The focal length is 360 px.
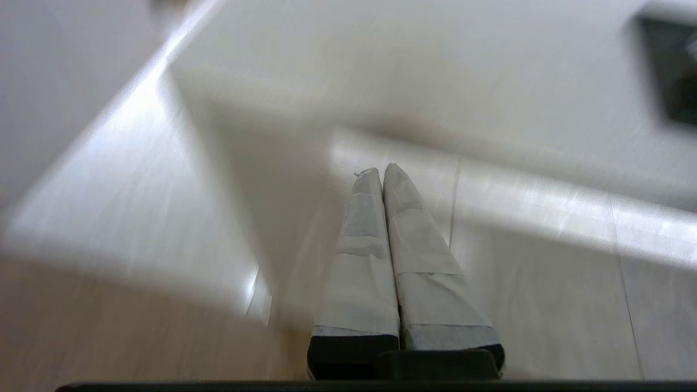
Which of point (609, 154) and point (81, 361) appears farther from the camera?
point (81, 361)

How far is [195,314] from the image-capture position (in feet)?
2.812

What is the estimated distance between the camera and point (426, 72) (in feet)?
1.338

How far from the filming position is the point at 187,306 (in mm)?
864

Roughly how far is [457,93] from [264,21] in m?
0.249

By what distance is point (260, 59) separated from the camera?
40.1cm

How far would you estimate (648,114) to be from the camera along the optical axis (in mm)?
399

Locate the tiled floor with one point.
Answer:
(544,305)

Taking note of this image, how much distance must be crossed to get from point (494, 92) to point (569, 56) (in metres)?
0.133

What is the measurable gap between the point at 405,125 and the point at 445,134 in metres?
0.043

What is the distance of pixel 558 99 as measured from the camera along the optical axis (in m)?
0.402

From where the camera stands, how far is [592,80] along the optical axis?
0.422m

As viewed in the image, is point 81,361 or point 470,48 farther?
point 81,361

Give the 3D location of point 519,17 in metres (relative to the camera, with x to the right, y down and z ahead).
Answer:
(0.231, -0.249, 0.477)

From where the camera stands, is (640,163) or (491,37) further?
(491,37)

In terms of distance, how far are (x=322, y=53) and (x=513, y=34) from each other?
0.831 ft

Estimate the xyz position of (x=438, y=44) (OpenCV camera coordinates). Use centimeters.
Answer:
(11.0, -19.4, 43.5)

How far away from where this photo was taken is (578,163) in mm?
363
